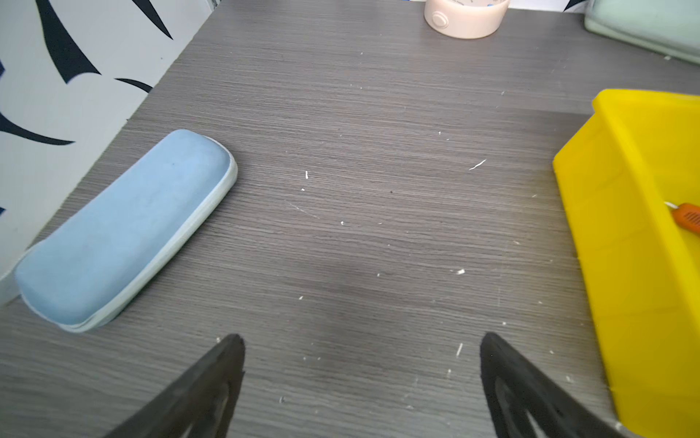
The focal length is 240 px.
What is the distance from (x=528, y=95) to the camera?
0.32m

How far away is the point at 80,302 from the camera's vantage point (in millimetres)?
182

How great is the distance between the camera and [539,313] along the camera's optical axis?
0.20 metres

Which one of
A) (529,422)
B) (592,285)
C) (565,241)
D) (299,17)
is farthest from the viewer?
(299,17)

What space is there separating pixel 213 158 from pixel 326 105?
15.5 cm

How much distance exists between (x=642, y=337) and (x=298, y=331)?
235 mm

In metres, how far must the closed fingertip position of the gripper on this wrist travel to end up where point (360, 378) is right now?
0.11

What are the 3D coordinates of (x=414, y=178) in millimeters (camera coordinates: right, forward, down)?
(64, 263, -34)

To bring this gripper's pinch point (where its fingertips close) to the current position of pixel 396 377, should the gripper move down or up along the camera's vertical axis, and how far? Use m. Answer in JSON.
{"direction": "down", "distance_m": 0.064}

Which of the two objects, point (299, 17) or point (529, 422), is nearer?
point (529, 422)

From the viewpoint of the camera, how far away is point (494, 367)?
8.5 centimetres

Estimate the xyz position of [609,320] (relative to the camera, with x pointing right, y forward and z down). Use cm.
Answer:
(19.0, 18.2, 7.6)

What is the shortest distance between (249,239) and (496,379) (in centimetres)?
21.3

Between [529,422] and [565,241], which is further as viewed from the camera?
[565,241]

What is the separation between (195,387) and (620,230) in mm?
267

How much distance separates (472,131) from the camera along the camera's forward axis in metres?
0.29

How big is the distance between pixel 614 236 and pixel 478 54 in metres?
0.30

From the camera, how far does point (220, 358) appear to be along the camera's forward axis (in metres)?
0.08

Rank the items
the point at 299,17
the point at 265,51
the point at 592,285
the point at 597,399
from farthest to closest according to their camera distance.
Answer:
the point at 299,17, the point at 265,51, the point at 592,285, the point at 597,399

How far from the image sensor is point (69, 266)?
0.19 meters

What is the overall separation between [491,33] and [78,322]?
0.59m

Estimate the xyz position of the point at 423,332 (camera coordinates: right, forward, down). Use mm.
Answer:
(55, 195, 89)

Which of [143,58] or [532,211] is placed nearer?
[532,211]

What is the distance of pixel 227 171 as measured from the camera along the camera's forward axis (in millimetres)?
238

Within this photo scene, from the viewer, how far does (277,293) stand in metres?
0.21

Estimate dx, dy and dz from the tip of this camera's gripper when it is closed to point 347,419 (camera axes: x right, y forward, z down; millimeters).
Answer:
(-4, 76, 84)

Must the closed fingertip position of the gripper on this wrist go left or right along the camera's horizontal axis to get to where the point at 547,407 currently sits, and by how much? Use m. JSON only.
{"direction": "right", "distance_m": 0.050}
